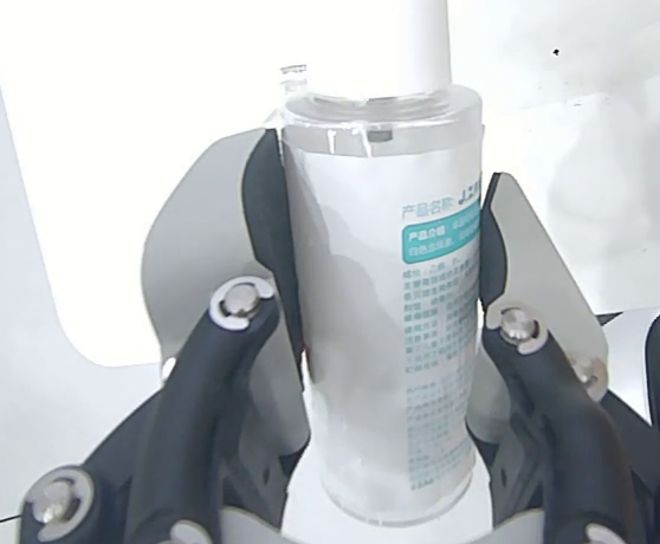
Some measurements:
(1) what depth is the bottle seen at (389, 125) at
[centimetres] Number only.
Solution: 9.2
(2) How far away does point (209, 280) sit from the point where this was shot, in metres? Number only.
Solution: 0.098
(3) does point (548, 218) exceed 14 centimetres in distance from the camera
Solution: yes
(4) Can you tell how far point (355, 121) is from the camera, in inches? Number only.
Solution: 3.7
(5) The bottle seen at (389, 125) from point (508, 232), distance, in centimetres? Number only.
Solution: 3.4
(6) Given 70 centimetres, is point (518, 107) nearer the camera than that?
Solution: yes
